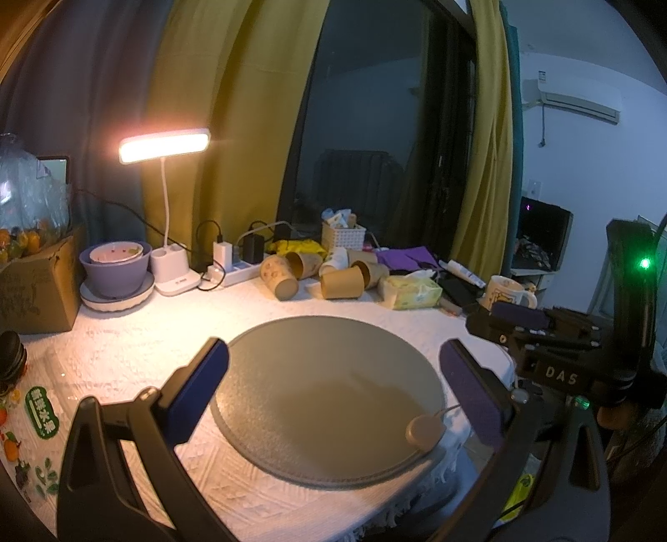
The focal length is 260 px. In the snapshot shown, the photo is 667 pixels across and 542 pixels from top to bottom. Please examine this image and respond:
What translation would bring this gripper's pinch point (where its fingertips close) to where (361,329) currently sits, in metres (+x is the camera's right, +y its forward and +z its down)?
(0.051, 0.308, 0.069)

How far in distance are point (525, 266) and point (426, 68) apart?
125.7 cm

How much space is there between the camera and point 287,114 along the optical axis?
515mm

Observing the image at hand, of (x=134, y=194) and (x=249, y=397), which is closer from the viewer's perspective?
(x=249, y=397)

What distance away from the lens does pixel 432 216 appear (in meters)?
1.190

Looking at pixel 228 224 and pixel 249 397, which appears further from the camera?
pixel 228 224

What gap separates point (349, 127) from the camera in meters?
0.820

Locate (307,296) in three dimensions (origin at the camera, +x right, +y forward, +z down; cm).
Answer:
(-5.3, 54.1, 5.6)

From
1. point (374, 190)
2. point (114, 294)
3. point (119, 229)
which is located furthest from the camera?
point (374, 190)

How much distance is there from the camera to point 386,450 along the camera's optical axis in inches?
8.43

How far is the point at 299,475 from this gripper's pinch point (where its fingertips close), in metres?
0.166

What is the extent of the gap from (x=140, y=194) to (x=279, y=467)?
1.748 feet

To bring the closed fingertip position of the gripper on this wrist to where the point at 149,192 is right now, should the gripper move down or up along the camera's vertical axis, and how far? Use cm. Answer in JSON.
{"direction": "up", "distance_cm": 19.3}

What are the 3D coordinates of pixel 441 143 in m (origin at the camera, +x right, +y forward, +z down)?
(0.541, 1.072, -0.628)

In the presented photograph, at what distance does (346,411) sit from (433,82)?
1.499 metres

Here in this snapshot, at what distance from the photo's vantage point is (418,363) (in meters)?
0.362

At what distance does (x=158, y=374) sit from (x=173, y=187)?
367 millimetres

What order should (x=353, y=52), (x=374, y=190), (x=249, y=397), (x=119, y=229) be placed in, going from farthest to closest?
(x=374, y=190), (x=353, y=52), (x=119, y=229), (x=249, y=397)

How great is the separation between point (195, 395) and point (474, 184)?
4.212 ft

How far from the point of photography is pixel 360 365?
0.347m

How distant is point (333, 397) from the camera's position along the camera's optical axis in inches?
11.17

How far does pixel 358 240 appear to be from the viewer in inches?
27.65

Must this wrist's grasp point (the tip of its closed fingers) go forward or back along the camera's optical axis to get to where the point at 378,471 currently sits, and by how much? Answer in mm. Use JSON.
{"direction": "forward", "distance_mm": 60}

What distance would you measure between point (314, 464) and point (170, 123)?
580 millimetres

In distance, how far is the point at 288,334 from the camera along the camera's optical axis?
0.398m

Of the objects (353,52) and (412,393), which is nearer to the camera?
(412,393)

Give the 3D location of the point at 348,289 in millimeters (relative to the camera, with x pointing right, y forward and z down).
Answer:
(33, 527, 39)
